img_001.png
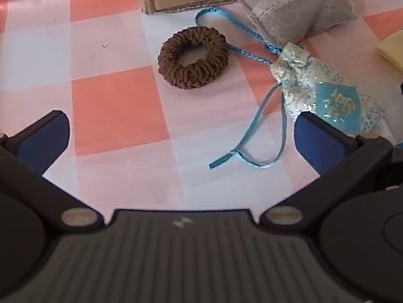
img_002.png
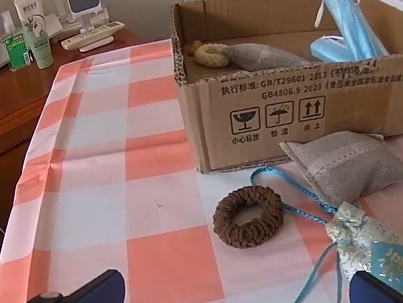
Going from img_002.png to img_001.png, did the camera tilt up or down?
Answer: down
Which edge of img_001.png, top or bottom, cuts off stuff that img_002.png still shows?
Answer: top
